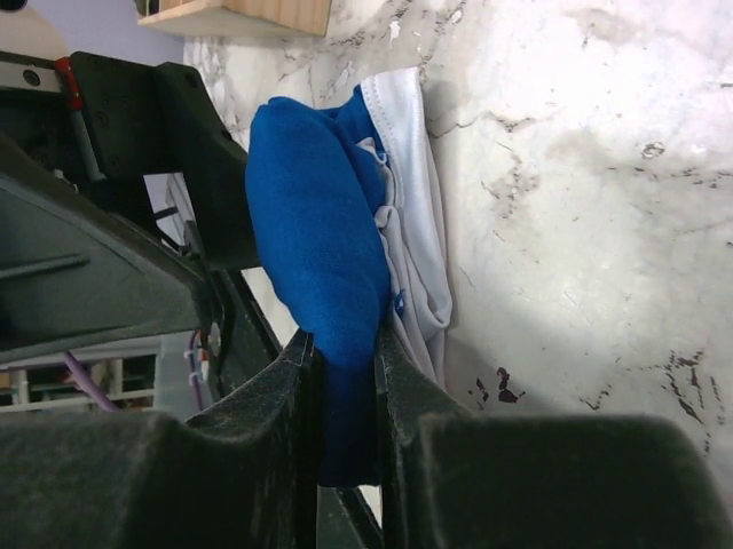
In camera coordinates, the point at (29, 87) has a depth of 0.162 m.
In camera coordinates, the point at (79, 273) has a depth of 0.122 m.
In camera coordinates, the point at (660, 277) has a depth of 0.089 m.
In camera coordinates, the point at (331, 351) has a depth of 0.114 m.
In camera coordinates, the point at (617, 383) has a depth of 0.096 m.
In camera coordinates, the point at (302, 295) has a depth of 0.119 m.
